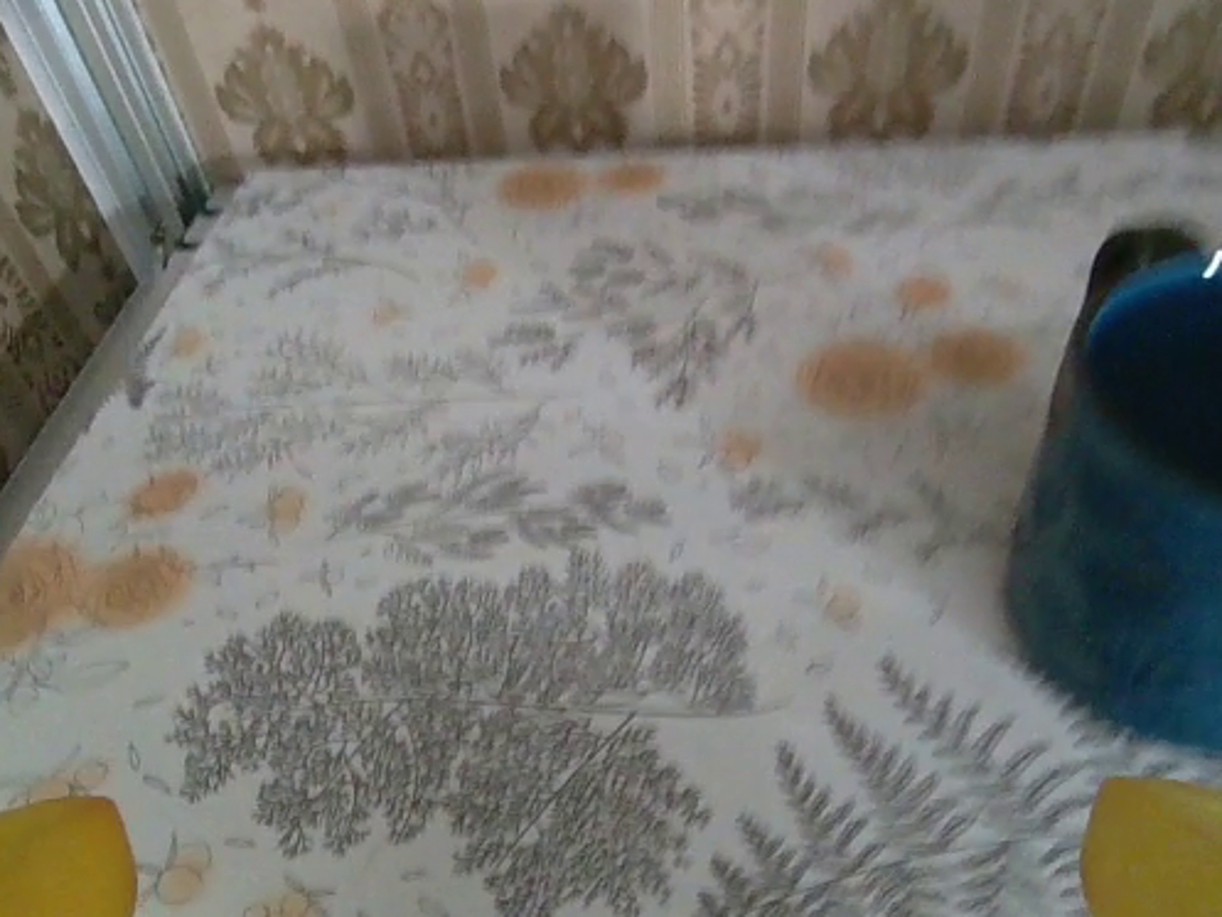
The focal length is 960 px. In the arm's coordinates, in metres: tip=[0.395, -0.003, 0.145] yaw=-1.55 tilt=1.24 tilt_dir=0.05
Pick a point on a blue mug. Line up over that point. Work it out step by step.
Blue mug: at (1218, 510)
Going straight down, the gripper lands: below the image
Error right in the image ≈ 0.107 m
Error up in the image ≈ 0.075 m
Image right, in the arm's axes = (cos(yaw), sin(yaw)) = (cos(-1.55), sin(-1.55)) = (0.021, -1.000)
Image up, in the arm's axes = (-sin(yaw), cos(yaw)) = (1.000, 0.021)
Move = error right × image right + error up × image up = 0.107 × (0.021, -1.000) + 0.075 × (1.000, 0.021) = (0.077, -0.105) m
Goal = tip + move = (0.395, -0.003) + (0.077, -0.105) = (0.472, -0.108) m
Distance to move = √(0.077² + (-0.105)²) = 0.130 m
Lined up already (within 0.02 m)? 0.130 ≥ 0.02, so no
